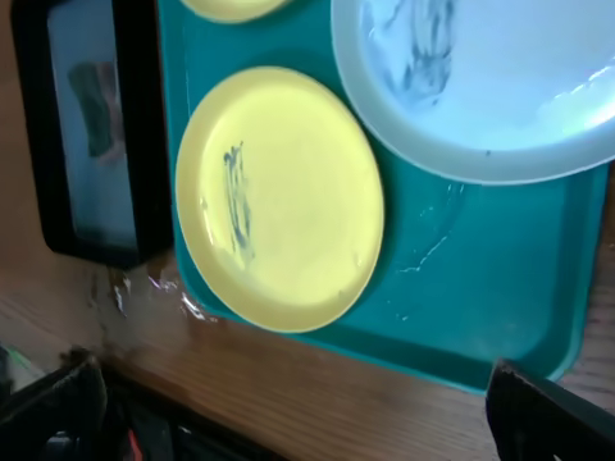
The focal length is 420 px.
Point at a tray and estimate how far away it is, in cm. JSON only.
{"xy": [474, 299], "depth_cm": 23.7}
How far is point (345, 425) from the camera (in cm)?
31.1
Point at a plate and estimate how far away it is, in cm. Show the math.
Location: (278, 190)
Edges: (242, 72), (317, 327)
Span in pixels = sqrt((317 - 242)^2 + (327 - 72)^2) = 266 px
Physical span ≈ 19.0 cm
Depth = focal length * physical span / span in pixels = 420 * 19.0 / 266 = 30.0 cm
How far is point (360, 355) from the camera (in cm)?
27.9
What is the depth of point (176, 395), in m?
0.437
